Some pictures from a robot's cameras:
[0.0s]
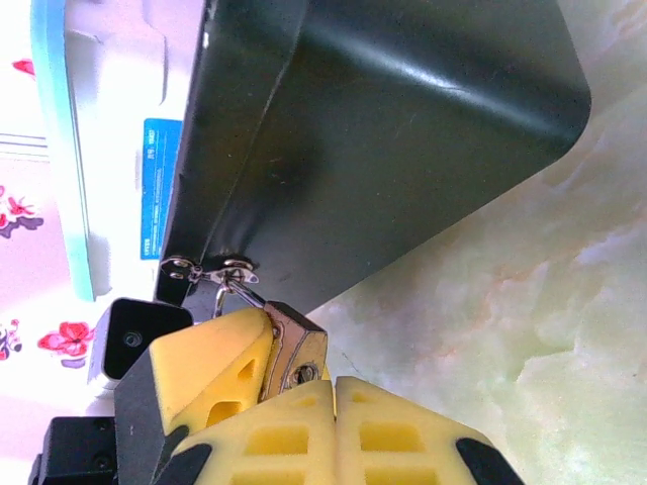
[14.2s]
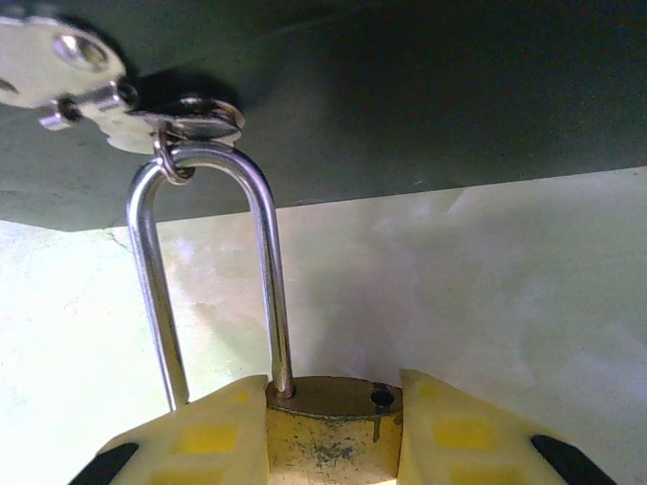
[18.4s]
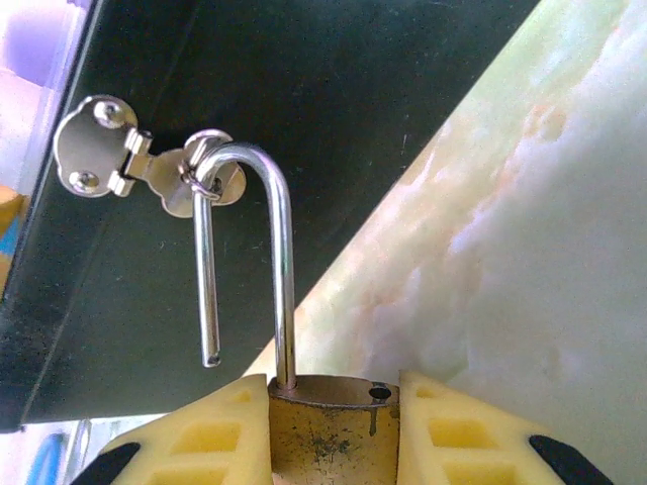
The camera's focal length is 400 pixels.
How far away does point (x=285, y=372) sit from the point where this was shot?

8.9 cm

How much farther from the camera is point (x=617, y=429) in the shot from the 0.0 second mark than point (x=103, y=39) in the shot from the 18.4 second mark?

3.9 cm

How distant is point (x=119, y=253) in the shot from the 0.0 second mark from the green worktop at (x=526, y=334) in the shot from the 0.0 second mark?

38.2 cm

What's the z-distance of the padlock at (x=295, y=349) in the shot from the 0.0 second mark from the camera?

10.8 cm

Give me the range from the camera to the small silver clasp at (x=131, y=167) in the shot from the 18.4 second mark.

8.7 cm

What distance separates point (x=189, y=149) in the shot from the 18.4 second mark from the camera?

9.1 cm

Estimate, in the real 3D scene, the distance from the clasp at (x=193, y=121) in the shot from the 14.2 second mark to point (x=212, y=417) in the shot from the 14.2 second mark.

5.3 cm

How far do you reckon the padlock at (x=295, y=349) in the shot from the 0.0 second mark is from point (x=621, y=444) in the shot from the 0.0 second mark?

9.7 cm

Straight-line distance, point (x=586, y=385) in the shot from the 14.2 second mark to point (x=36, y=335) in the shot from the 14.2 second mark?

18.7 cm

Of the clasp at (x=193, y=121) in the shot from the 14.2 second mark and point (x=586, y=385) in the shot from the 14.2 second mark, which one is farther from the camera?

point (x=586, y=385) in the shot from the 14.2 second mark

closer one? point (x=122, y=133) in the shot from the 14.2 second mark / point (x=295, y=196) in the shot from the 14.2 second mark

point (x=122, y=133) in the shot from the 14.2 second mark

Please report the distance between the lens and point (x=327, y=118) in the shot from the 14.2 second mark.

6.5 cm

